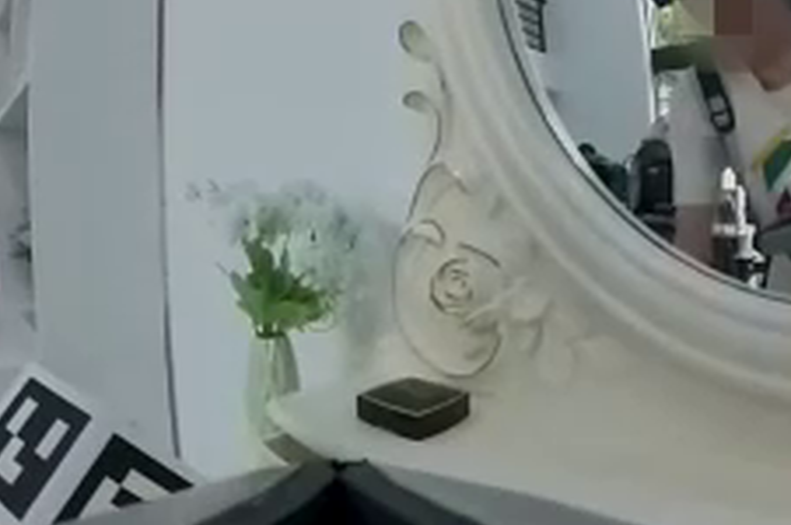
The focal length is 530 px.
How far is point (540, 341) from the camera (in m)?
0.373
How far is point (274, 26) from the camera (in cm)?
65.3
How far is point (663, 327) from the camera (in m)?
0.294
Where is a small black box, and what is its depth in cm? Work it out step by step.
Pixel: (414, 411)
Endpoints: (358, 409), (467, 409)
Apparent span = 467 - 358 = 109 px
Actual span ~ 8.0 cm
Distance from the camera = focal length * actual span / apparent span = 530 * 8.0 / 109 = 38.9 cm
